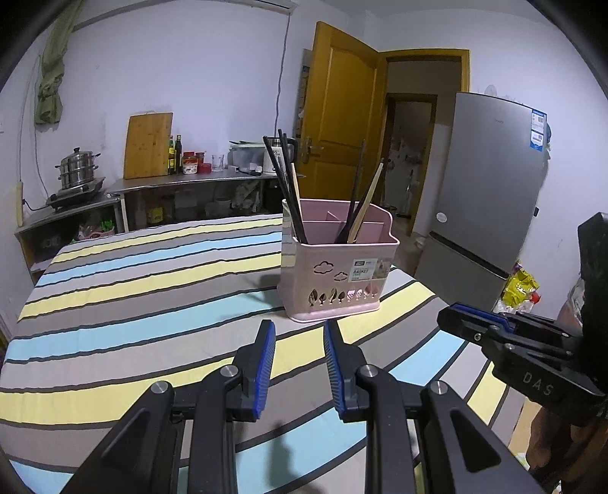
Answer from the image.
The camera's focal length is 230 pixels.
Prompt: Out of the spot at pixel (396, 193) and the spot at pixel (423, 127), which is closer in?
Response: the spot at pixel (423, 127)

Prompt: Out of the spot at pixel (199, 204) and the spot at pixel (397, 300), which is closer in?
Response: the spot at pixel (397, 300)

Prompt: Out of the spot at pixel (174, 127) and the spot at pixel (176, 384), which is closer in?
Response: the spot at pixel (176, 384)

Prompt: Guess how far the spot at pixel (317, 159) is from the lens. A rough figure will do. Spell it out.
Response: one hundred fifty-four centimetres

